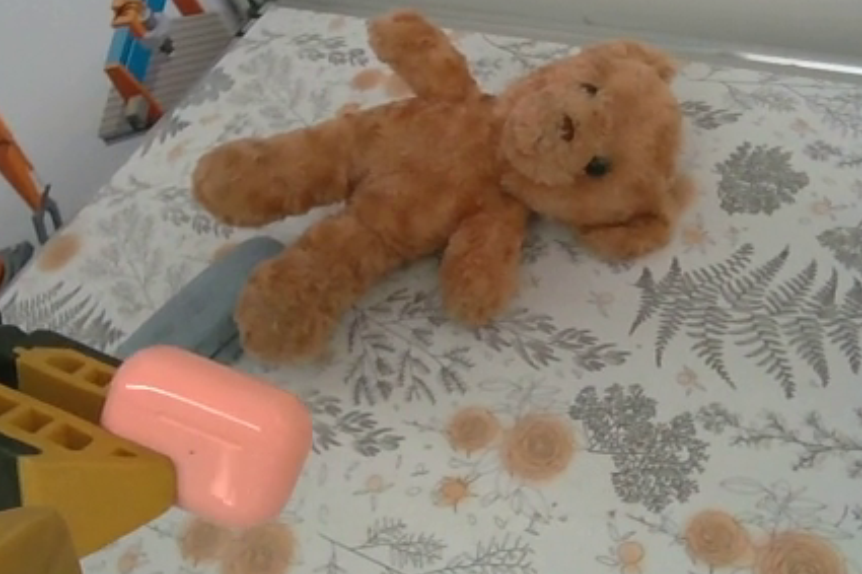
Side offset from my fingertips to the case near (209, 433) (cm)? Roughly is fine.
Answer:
I'd say 7 cm to the left.
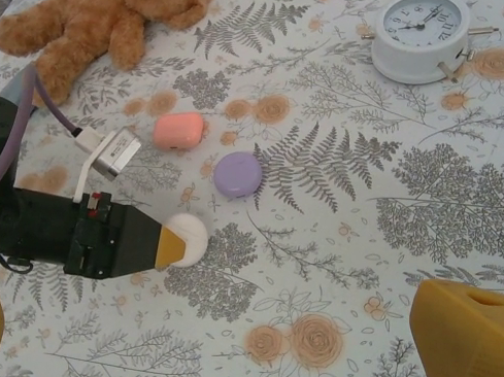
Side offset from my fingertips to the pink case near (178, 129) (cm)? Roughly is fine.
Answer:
I'd say 3 cm to the left.
